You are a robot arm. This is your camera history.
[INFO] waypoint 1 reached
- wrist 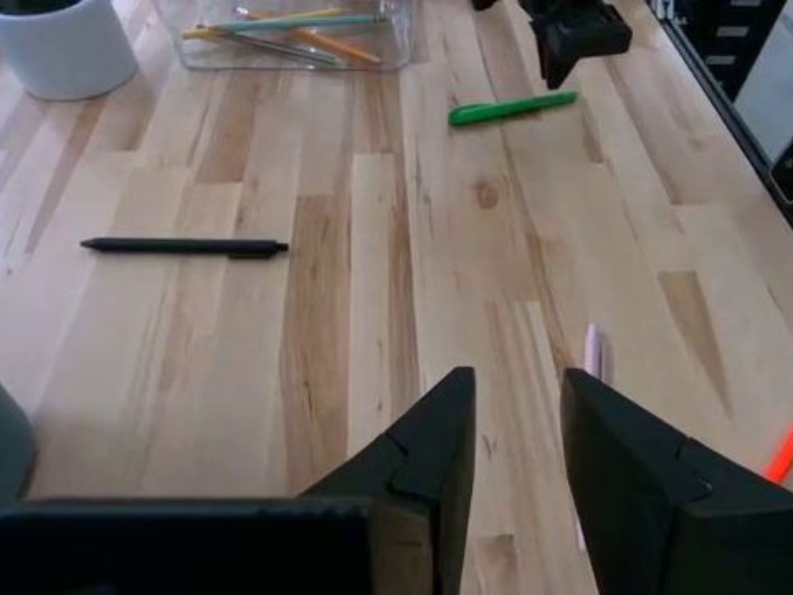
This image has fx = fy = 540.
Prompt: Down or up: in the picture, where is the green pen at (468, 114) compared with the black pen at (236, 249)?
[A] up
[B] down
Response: A

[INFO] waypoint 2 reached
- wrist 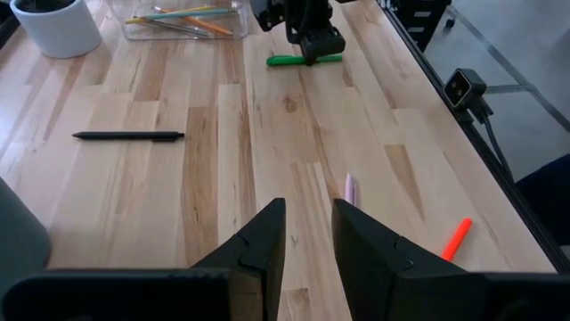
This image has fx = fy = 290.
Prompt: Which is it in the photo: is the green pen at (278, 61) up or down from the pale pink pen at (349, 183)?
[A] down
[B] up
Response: B

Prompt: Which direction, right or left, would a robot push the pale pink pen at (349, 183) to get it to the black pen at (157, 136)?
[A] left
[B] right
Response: A

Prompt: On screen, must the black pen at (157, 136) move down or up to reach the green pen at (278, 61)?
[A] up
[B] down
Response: A

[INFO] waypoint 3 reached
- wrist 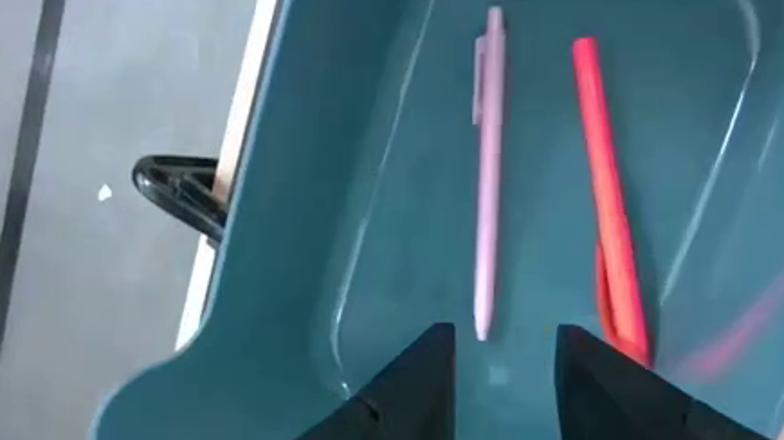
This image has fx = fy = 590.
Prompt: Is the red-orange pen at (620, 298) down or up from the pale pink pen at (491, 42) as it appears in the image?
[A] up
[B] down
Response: B

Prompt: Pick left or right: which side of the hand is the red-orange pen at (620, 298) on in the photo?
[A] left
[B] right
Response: B

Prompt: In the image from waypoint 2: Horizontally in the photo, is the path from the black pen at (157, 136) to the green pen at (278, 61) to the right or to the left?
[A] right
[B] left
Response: A

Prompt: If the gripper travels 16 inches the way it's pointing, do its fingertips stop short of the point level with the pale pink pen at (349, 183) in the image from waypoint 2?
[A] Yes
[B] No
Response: B

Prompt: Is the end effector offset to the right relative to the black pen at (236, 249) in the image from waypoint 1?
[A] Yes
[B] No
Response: A

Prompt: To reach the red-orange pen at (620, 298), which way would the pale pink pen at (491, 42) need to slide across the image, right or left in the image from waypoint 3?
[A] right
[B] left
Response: A

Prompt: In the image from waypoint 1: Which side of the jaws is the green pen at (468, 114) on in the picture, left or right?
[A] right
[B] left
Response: B

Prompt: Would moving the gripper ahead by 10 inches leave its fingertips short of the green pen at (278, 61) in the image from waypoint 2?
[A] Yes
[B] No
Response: A

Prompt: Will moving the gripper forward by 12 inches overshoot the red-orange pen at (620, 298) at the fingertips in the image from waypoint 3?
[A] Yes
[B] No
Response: A

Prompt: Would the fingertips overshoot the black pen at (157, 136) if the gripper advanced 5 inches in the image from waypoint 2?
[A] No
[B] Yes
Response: A

